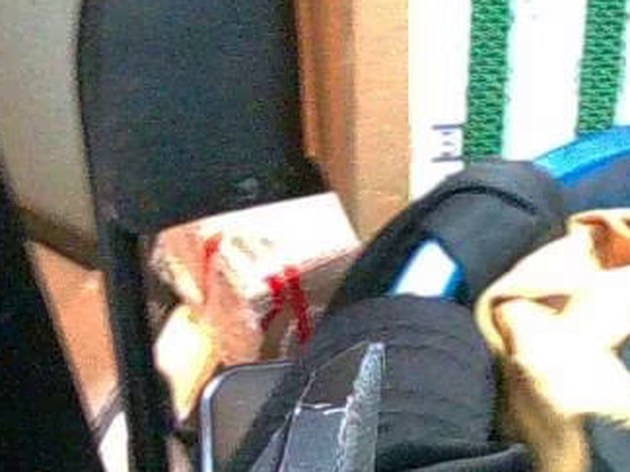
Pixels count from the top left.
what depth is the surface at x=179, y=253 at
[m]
0.908 m
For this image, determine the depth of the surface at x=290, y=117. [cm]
37.0 cm
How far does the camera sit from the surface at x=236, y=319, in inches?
34.1 in
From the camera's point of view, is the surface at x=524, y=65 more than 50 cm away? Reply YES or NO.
NO
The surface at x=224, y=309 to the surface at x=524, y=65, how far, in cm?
65.7 cm
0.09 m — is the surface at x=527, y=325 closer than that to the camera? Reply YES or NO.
NO
